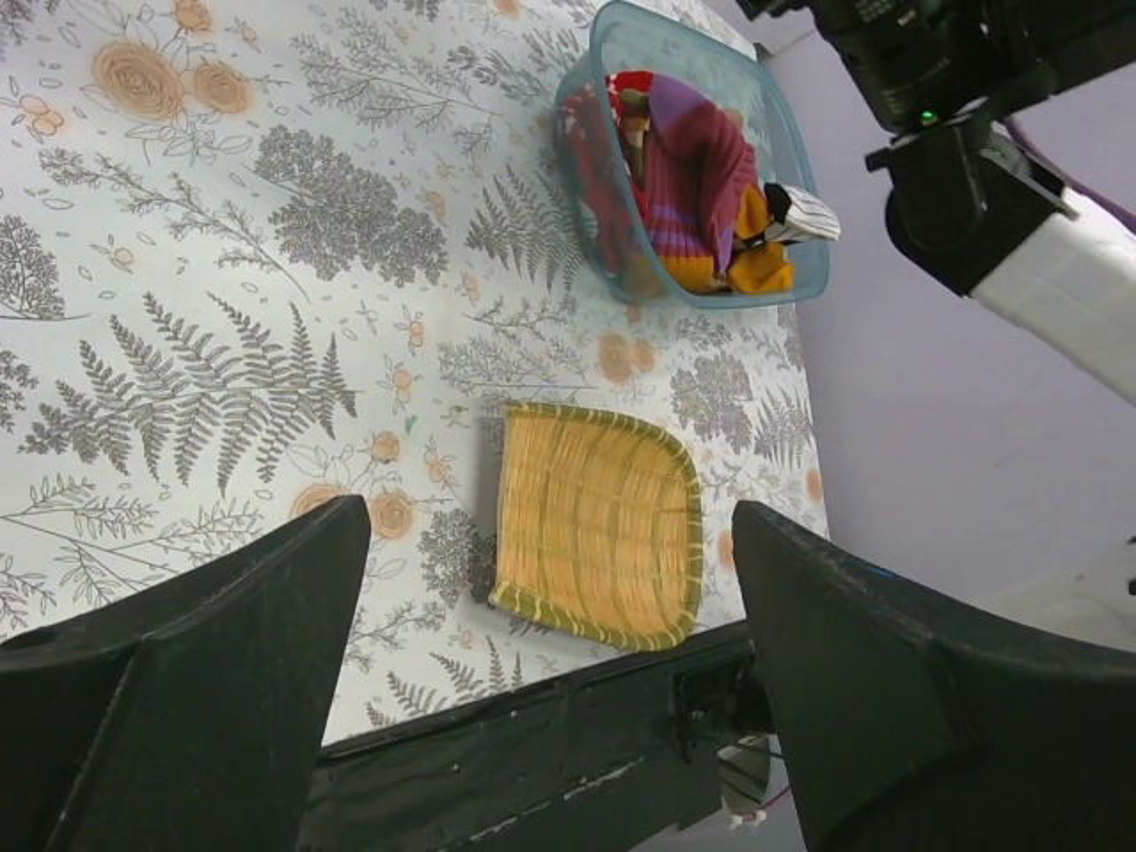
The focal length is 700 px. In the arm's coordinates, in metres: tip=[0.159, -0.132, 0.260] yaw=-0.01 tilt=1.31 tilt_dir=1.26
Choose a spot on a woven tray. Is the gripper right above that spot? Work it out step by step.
Woven tray: at (600, 506)
Going straight down, the gripper lands at: (150, 578)
Error right in the picture ~ 0.294 m
Error up in the picture ~ 0.073 m
Picture right, in the arm's axes = (cos(yaw), sin(yaw)) = (cos(-0.01), sin(-0.01)) = (1.000, -0.010)
Picture up, in the arm's axes = (-sin(yaw), cos(yaw)) = (0.010, 1.000)
Move = error right * picture right + error up * picture up = 0.294 * (1.000, -0.010) + 0.073 * (0.010, 1.000) = (0.295, 0.070) m
Target = tip + move = (0.159, -0.132) + (0.295, 0.070) = (0.454, -0.062) m
Distance to move = sqrt(0.295**2 + 0.070**2) = 0.303 m
Lined up (within 0.02 m)? 0.303 >= 0.02, so no
